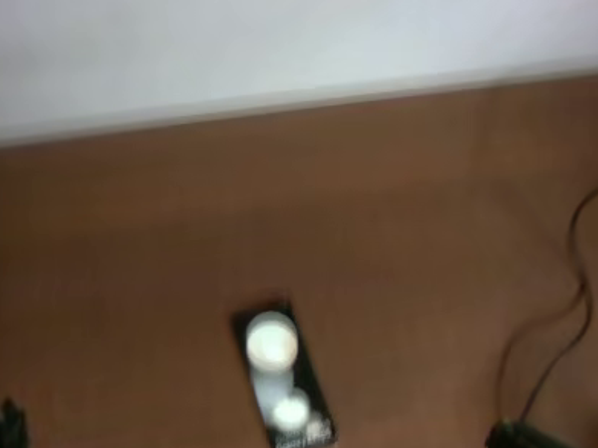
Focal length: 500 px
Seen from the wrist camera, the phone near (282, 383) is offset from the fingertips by 1.5 centimeters to the right.
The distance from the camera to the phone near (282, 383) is 53.3 centimeters.
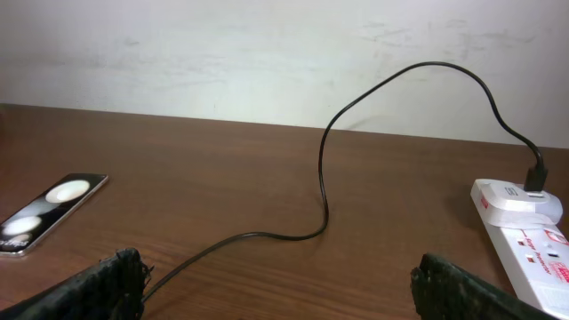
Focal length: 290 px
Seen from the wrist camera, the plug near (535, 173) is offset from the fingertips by 26.6 centimeters to the right.
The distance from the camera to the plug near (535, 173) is 30.1 centimeters.
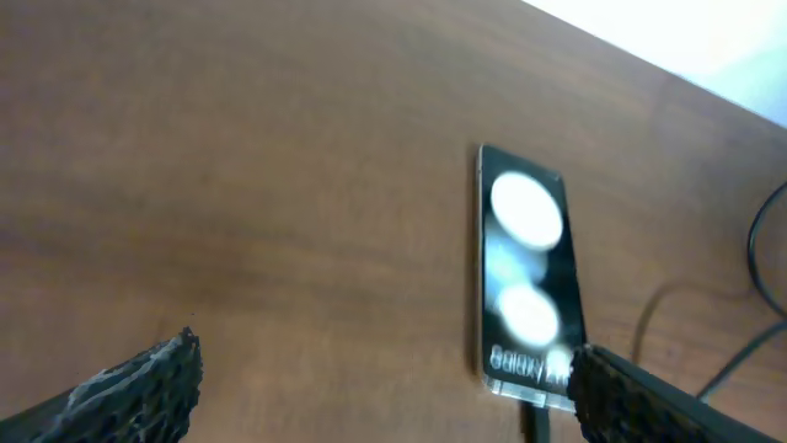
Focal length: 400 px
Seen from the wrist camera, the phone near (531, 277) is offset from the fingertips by 8.3 centimeters to the right.
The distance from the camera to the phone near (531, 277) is 24.0 centimeters.
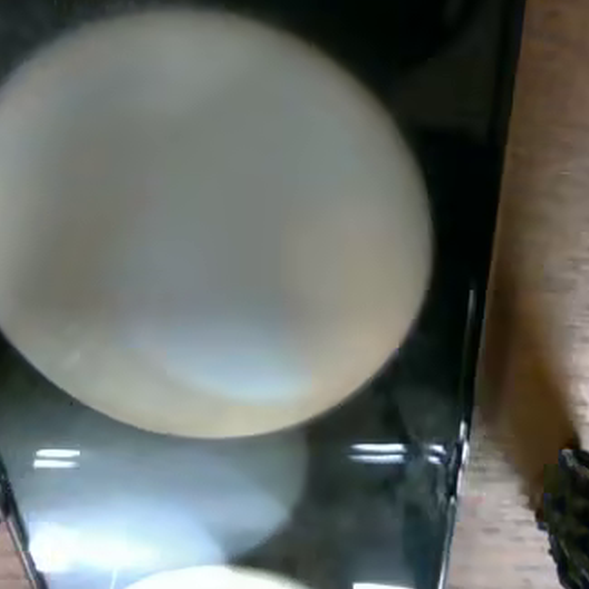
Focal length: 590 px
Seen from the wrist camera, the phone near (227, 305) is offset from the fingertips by 0.7 centimeters to the left.
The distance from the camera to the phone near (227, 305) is 7.8 centimeters.
